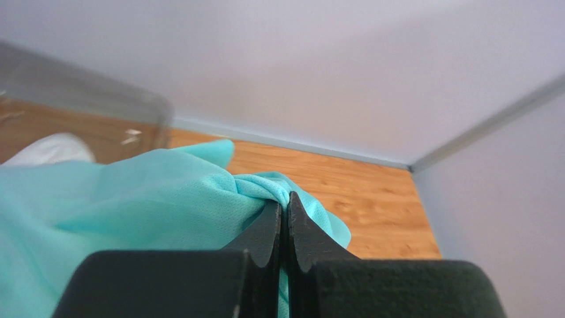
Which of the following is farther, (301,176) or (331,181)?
(331,181)

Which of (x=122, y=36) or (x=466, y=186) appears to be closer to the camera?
(x=122, y=36)

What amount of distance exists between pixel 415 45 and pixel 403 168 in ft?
1.765

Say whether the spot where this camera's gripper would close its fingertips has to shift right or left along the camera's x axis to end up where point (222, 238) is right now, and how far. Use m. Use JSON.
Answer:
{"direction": "left", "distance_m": 0.028}

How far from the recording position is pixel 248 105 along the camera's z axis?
2.076ft

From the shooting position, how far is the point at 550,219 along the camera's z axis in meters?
0.687

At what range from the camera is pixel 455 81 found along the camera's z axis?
0.652 meters

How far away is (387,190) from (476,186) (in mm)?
257

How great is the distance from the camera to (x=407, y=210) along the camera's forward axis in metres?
0.895

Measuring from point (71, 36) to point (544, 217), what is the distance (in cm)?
106.4

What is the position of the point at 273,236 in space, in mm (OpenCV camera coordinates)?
(-4, 23, 87)

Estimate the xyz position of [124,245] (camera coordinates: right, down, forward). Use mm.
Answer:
(-92, 48, 161)

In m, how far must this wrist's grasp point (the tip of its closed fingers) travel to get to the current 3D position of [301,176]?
0.589

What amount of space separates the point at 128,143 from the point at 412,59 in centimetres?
58.6

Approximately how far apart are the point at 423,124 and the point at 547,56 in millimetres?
286

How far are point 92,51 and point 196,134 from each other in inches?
9.42

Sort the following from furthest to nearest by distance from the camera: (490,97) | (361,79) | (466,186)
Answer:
(466,186)
(490,97)
(361,79)

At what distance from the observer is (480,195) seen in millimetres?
835

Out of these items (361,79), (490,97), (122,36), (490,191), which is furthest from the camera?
(490,191)

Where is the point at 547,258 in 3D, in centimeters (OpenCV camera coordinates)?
(62.8, 23.3, 68.2)

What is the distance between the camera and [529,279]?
70.7 centimetres

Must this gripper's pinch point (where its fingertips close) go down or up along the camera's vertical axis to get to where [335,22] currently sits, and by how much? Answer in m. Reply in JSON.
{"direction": "up", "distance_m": 0.254}

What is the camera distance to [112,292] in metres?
0.030

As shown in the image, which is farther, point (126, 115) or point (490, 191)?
point (490, 191)

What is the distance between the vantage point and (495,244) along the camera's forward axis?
78.4 cm

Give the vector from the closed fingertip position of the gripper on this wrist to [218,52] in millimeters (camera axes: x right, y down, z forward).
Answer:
(-120, -211, 355)

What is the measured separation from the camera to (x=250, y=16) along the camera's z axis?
0.451 meters
